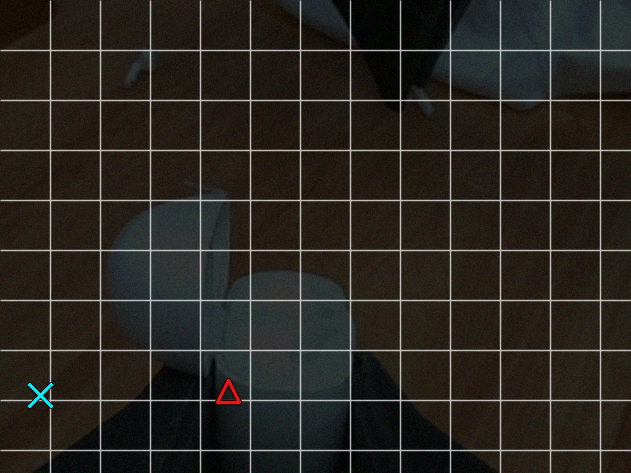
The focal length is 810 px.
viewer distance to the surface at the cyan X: 318 mm
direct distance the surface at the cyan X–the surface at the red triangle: 230 mm
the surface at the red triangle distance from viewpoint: 113 mm
